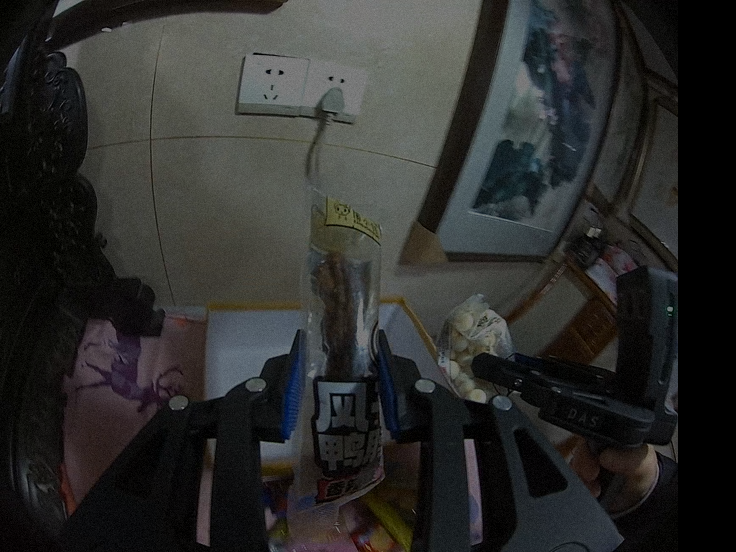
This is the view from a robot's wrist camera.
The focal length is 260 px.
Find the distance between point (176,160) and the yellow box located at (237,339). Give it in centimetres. About 29.8 cm.
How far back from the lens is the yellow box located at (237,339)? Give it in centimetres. About 39.8 cm.
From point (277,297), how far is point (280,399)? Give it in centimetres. About 46.5 cm.
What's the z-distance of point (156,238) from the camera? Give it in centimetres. About 36.3 cm.
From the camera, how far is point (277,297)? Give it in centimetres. About 52.8 cm.
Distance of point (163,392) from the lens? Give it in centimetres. About 31.4 cm.
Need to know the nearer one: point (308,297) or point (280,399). Point (280,399).
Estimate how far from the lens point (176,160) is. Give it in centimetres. About 30.1 cm.
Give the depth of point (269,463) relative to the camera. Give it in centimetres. About 19.6 cm.
